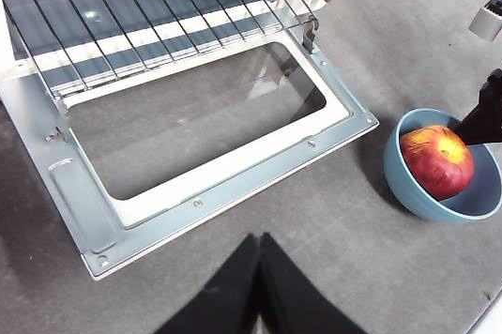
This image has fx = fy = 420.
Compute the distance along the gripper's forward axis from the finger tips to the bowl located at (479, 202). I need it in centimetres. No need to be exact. 27 cm
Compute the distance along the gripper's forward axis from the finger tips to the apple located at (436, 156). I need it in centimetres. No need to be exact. 26 cm
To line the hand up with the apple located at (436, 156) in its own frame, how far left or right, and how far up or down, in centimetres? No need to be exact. right by 16 cm and down by 8 cm
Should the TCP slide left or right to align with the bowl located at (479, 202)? right
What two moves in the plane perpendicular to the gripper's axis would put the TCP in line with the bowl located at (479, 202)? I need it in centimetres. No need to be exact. right by 21 cm and down by 13 cm
